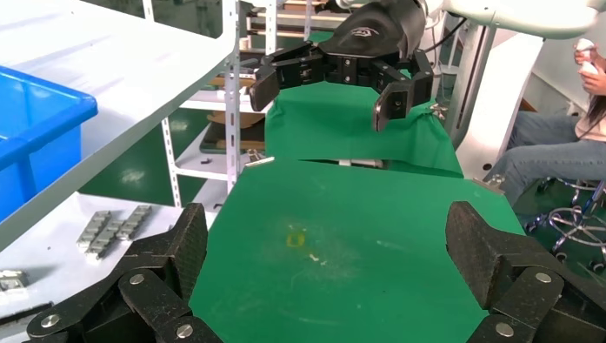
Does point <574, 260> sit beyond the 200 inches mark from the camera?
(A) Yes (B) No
(B) No
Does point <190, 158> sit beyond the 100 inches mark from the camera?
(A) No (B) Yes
(A) No
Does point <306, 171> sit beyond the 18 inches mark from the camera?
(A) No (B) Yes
(B) Yes
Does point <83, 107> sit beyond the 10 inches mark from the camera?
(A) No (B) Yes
(B) Yes
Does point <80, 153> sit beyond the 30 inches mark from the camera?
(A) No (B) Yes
(A) No
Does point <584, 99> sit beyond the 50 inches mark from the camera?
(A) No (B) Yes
(B) Yes
